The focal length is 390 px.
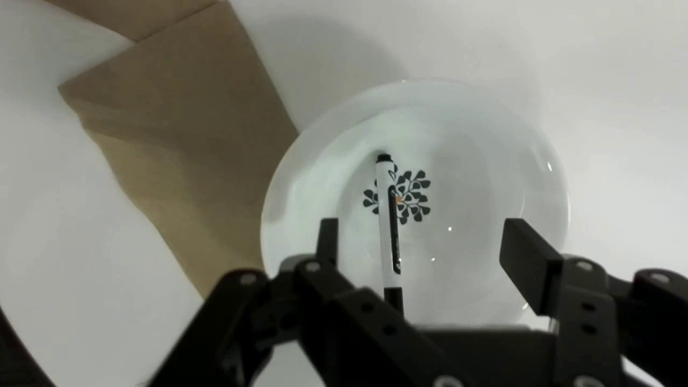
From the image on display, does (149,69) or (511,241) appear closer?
(511,241)

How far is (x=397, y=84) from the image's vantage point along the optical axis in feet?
0.666

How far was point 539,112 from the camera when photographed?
0.746 feet

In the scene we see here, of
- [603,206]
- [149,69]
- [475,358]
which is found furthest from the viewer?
[603,206]

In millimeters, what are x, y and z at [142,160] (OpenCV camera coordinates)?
(-114, -19, 220)

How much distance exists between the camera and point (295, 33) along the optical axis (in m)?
0.205

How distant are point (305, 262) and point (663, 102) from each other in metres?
0.237

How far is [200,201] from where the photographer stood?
0.229 m

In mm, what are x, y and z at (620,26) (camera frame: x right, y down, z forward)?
(148, -91, 213)

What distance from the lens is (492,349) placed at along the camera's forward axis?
0.089 metres

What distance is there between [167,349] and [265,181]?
139 millimetres

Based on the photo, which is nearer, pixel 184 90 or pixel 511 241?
pixel 511 241

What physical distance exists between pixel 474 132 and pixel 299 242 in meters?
0.114

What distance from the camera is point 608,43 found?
21.6 centimetres

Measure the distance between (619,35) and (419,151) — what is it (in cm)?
12.4

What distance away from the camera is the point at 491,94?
22.2 centimetres

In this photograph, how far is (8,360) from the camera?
10.32 inches

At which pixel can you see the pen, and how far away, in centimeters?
(388, 230), 21.8 centimeters
